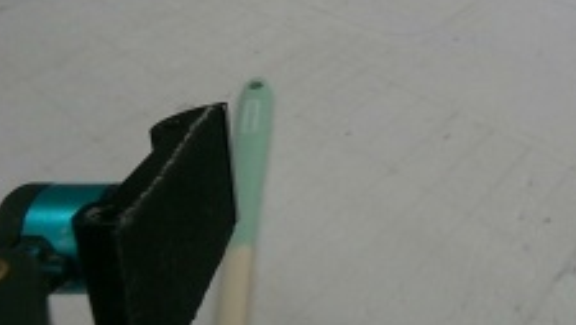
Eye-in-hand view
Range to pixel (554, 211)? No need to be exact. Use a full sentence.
Seen from the camera, pixel (554, 211) lies at a depth of 20 centimetres.
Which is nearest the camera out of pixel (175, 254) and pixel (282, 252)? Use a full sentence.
Of pixel (175, 254) and pixel (282, 252), the one in front from the camera's view is pixel (175, 254).
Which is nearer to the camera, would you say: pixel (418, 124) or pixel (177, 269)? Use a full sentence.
Between pixel (177, 269) and pixel (418, 124), the nearer to the camera turns out to be pixel (177, 269).
